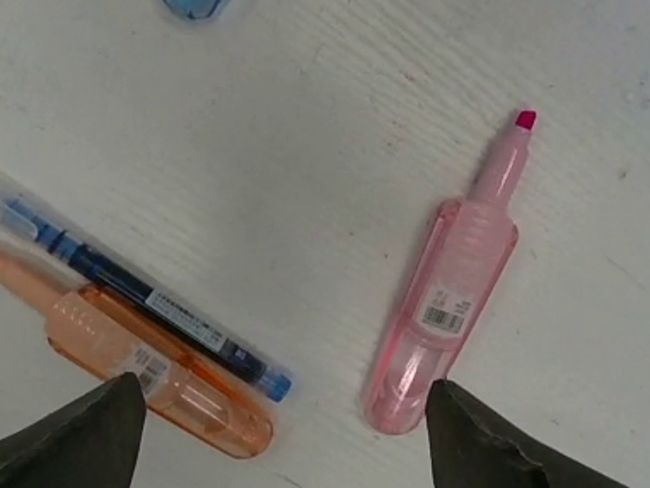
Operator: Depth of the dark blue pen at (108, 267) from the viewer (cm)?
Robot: The dark blue pen at (108, 267) has a depth from the camera of 22.5 cm.
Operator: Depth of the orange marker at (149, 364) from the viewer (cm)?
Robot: The orange marker at (149, 364) has a depth from the camera of 22.9 cm.
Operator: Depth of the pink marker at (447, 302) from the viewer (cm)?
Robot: The pink marker at (447, 302) has a depth from the camera of 21.7 cm.
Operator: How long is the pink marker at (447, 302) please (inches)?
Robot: The real-world length of the pink marker at (447, 302) comes to approximately 4.6 in.
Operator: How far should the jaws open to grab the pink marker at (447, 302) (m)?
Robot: The estimated width of the pink marker at (447, 302) is 0.026 m.
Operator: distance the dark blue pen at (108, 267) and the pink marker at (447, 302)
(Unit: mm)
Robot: The dark blue pen at (108, 267) and the pink marker at (447, 302) are 113 mm apart.
